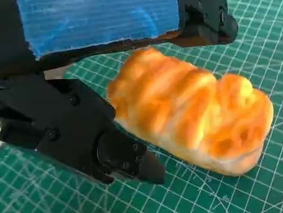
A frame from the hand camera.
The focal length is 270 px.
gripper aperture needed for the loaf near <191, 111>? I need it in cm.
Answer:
Approx. 5.5 cm.
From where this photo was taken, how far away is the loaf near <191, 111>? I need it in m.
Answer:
Approx. 0.154 m.
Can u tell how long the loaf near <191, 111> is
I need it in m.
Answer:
Approx. 0.104 m.
